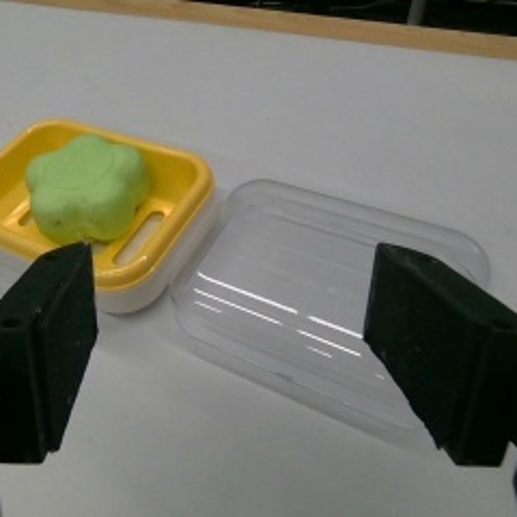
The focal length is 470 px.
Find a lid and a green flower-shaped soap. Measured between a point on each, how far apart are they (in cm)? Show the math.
Lid: at (270, 289), depth ≈ 23.4 cm
Green flower-shaped soap: at (89, 177), depth ≈ 23.5 cm
Difference in the image plane ≈ 10.6 cm
Depth difference = 23.5 - 23.4 = 0.1 cm
Total distance = √(difference in the image plane² + depth difference²) = √(10.6² + 0.1²) = 10.6 cm
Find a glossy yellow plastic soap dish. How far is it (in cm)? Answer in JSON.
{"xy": [136, 261], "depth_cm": 21.0}
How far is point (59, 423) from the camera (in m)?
0.077
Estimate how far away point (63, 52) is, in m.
0.425
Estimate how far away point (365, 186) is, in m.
0.271
